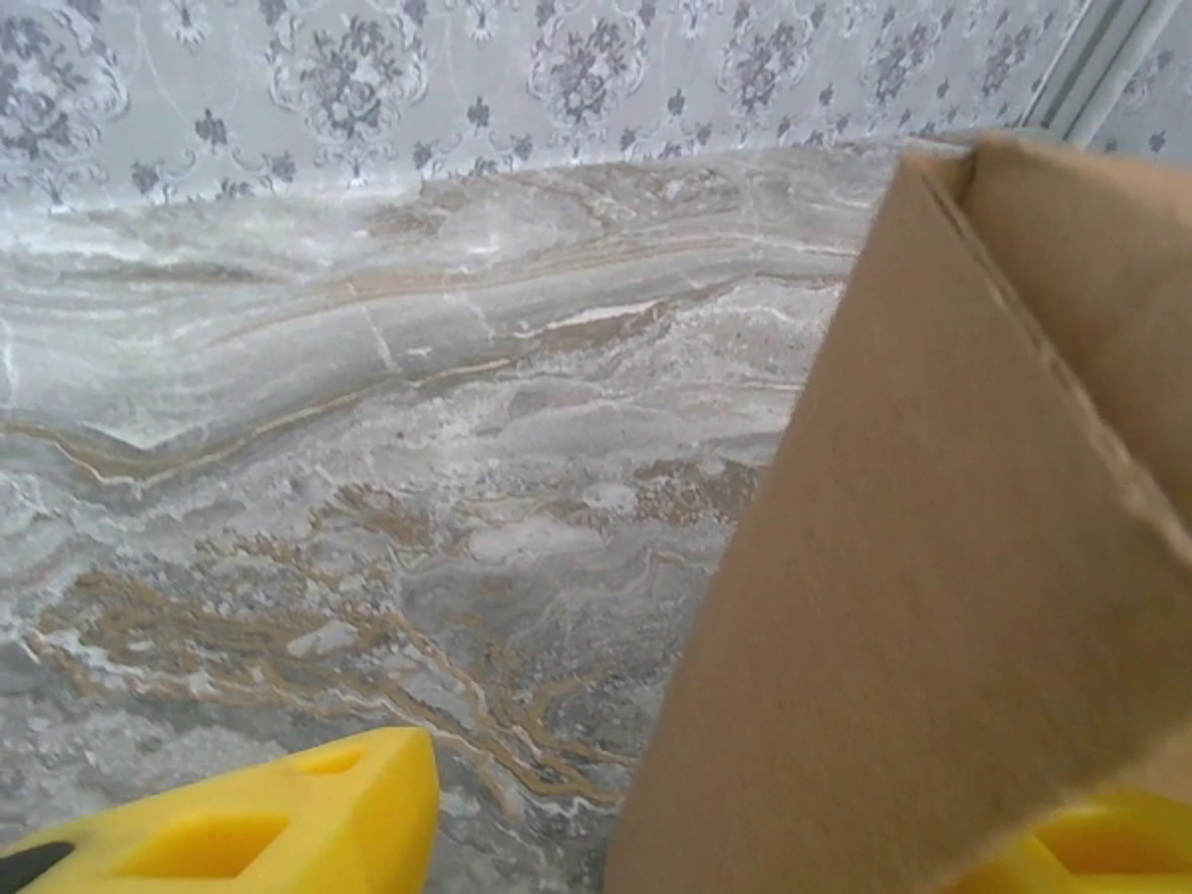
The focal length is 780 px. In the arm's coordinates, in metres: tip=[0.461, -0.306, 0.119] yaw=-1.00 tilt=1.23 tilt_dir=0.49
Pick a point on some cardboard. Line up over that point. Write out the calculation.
Cardboard: pixel (982, 610)
Spot straight below the gripper: below the picture
Offset right in the picture ≈ 0.013 m
Offset up in the picture ≈ -0.007 m, ignoring height (the point only appears above the landing spot because of the viewpoint)
Picture right, in the arm's axes = (cos(yaw), sin(yaw)) = (cos(-1.00), sin(-1.00)) = (0.540, -0.841)
Picture up, in the arm's axes = (-sin(yaw), cos(yaw)) = (0.841, 0.540)
Move = offset right · picture right + offset up · picture up = 0.013 · (0.540, -0.841) + (-0.007) · (0.841, 0.540) = (0.001, -0.015) m
New position = tip + move = (0.461, -0.306) + (0.001, -0.015) = (0.462, -0.321) m
Length of the move = √(0.001² + (-0.015)²) = 0.015 m
Lined up before moving (within 0.02 m)? 0.015 < 0.02, so yes
